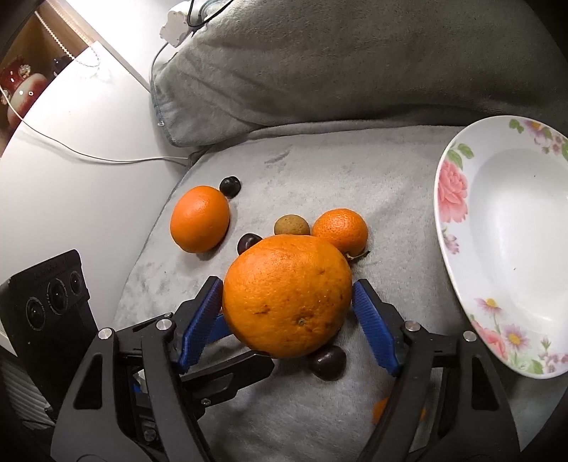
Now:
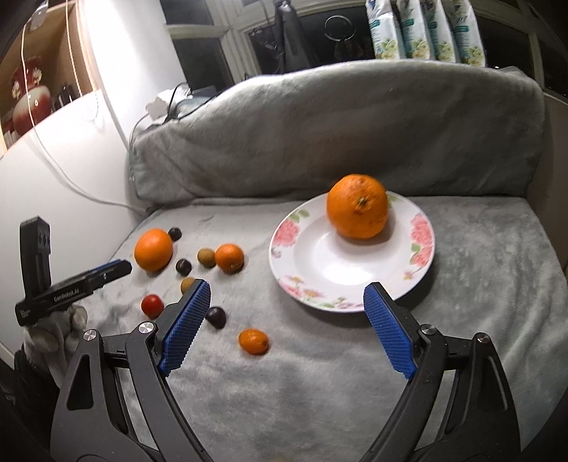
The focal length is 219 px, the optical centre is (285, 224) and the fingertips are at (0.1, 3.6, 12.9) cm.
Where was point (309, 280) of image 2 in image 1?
[506, 303]
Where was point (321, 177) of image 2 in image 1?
[468, 90]
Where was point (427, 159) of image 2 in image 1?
out of view
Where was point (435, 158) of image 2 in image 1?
out of view
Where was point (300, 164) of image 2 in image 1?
[438, 65]
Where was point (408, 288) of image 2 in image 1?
out of view
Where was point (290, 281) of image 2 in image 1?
[483, 310]
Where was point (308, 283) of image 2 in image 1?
[507, 311]
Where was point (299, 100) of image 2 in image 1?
out of view
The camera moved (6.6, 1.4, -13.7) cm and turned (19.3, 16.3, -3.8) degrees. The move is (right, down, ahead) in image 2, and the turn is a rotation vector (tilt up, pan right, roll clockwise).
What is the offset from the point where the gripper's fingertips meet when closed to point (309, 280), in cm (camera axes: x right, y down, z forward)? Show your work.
In image 1: (506, 303)
Lens distortion: too large to triangulate
Depth by eye ≈ 21.3 cm
Right of the camera = (x − centre x) × depth ÷ focal length = (309 − 285) × 21.3 ÷ 219 = 2.3 cm
Down from the camera = (y − centre y) × depth ÷ focal length = (280 − 224) × 21.3 ÷ 219 = 5.4 cm
Offset = (right, down, depth) − fingertips = (2.3, 5.4, 21.3) − (0.1, 3.6, 12.9) = (2.2, 1.8, 8.4) cm
Between the fingers? no
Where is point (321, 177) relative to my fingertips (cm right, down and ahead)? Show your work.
In image 1: (468, 90)
Lens distortion: too large to triangulate
Depth by eye ≈ 31.3 cm
Right of the camera ≈ 5.3 cm
Down from the camera ≈ -6.9 cm
Offset = (right, down, depth) − fingertips = (5.3, -6.9, 31.3) − (0.1, 3.6, 12.9) = (5.2, -10.5, 18.4) cm
Between the fingers? no
